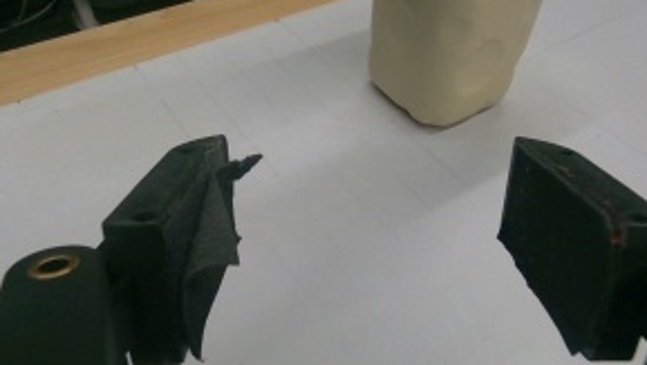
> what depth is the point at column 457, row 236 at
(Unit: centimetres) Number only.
26.3
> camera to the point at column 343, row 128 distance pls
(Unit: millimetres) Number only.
321
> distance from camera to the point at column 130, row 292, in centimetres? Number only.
7.8
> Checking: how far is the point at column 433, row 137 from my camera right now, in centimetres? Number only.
31.7
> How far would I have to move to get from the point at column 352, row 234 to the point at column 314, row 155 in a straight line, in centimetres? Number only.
6.4
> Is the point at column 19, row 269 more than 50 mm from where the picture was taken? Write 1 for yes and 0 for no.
1
